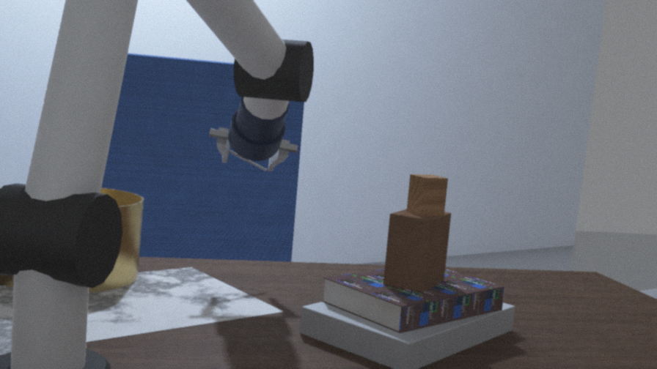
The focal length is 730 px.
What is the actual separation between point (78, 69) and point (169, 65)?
155.5 centimetres

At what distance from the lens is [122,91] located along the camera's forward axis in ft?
6.938

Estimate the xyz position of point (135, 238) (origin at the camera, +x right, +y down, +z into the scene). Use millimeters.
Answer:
(-272, 76, 1031)

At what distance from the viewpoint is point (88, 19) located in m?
0.626

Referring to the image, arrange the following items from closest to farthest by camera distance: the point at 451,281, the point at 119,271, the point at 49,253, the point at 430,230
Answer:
the point at 49,253 → the point at 430,230 → the point at 451,281 → the point at 119,271

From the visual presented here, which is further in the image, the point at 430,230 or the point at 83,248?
the point at 430,230

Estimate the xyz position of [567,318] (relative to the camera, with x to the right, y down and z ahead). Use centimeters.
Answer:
(34.3, 19.3, 105.2)

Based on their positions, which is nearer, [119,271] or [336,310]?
[336,310]

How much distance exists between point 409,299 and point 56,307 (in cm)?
39.4

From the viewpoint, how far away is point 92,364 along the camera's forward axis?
64.9cm

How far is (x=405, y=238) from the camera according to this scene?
0.878m

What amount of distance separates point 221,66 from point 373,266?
109.7 cm

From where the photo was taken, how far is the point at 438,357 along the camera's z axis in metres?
0.832

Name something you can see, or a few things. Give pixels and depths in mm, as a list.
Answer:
- box (416, 250): 872 mm
- book (410, 304): 820 mm
- block (427, 195): 888 mm

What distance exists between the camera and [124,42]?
646 mm

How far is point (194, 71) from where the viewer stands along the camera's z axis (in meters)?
2.150

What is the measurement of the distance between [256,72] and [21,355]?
1.458 ft

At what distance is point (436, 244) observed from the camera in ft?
2.937
